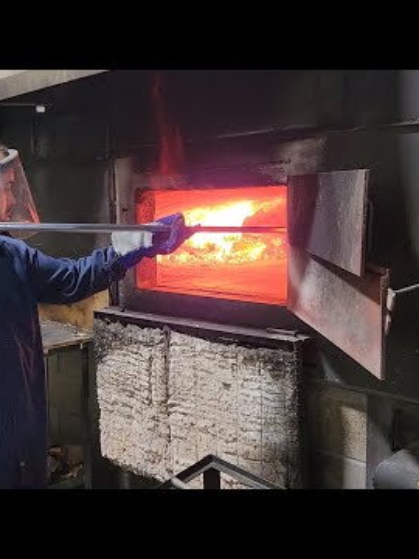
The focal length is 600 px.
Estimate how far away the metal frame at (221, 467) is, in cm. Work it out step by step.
Opposite edges: (160, 487), (283, 488)
Physical size ≈ 37.2 cm
Apparent size = √((283 − 160)² + (488 − 487)²) = 123 px
Distance from the camera = focal length × physical size ÷ apparent size = 600 × 37.2 ÷ 123 = 181.5 cm
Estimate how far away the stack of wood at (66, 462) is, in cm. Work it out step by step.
Opposite edges: (68, 445), (68, 484)
Physical size ≈ 22.6 cm
Apparent size = 484 − 445 = 39 px
Distance from the camera = focal length × physical size ÷ apparent size = 600 × 22.6 ÷ 39 = 347.7 cm
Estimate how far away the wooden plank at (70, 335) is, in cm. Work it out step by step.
Opposite edges: (41, 337), (92, 333)
Physical size ≈ 26.9 cm
Apparent size = √((92 − 41)² + (337 − 333)²) = 51 px
Distance from the camera = focal length × physical size ÷ apparent size = 600 × 26.9 ÷ 51 = 316.5 cm
